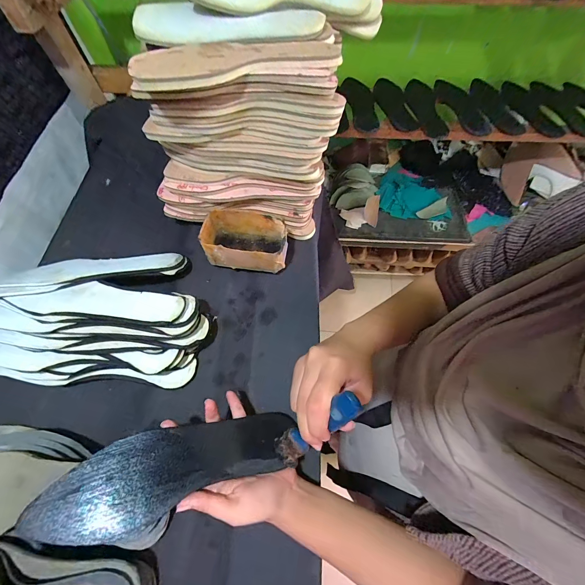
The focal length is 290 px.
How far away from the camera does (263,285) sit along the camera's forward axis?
1.527 ft

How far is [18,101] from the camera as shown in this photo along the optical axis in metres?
0.625

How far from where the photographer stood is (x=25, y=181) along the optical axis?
652mm

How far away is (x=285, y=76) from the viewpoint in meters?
0.342

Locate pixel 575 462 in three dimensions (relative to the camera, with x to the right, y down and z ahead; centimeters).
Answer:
(17.0, 10.2, 17.3)

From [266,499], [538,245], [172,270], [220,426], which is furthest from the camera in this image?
[172,270]

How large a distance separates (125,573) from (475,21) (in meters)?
1.269

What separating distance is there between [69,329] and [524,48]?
1.383 meters

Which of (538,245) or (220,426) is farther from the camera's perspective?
(220,426)

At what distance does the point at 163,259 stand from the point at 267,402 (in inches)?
11.00

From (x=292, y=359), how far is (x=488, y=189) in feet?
2.820

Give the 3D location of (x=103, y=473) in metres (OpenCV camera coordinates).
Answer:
(-0.176, 0.168, 0.268)

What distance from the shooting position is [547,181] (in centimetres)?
78.2

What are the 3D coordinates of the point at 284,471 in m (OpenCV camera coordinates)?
(-0.009, 0.193, 0.310)

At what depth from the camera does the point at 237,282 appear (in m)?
0.467

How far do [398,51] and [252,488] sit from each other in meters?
1.169

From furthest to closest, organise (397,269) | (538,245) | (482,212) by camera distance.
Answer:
(397,269), (482,212), (538,245)

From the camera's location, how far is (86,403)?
385mm

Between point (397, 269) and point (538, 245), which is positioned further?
point (397, 269)

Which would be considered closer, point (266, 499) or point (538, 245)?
point (538, 245)

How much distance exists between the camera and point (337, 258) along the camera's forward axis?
1.054 metres

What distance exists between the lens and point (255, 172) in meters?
0.426

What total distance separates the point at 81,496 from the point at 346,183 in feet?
2.800
